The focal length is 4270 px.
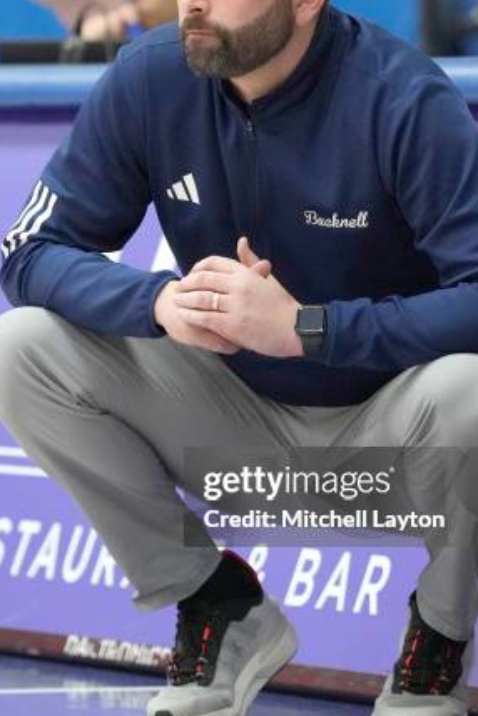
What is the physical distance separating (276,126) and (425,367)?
2.05ft

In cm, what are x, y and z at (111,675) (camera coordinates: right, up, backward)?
(-26, -65, -869)

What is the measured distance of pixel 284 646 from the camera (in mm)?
7808

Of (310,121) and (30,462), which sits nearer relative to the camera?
(310,121)

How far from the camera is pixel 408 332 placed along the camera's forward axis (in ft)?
23.2

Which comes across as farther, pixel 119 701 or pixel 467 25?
pixel 467 25

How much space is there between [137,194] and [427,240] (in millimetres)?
808

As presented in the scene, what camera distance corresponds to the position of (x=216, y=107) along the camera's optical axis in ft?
25.1

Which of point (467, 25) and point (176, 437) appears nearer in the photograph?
point (176, 437)

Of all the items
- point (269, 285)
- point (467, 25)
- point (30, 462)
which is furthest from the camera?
point (467, 25)

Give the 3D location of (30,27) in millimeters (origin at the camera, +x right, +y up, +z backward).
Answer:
(-828, 1313, -16964)

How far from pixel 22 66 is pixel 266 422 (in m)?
2.75

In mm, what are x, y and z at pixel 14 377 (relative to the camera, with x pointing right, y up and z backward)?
(-394, -34, -7479)

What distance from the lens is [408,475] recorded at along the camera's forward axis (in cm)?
739

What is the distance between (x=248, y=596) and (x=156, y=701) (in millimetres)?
373

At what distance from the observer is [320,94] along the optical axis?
754cm

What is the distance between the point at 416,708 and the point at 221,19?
1.24 metres

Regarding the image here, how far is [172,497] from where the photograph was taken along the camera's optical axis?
770cm

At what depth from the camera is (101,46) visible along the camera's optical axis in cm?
1128

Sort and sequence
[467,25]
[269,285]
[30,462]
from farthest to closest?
[467,25]
[30,462]
[269,285]

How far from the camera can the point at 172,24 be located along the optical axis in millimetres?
8035

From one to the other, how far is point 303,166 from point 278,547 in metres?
1.28

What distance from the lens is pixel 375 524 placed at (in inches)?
306
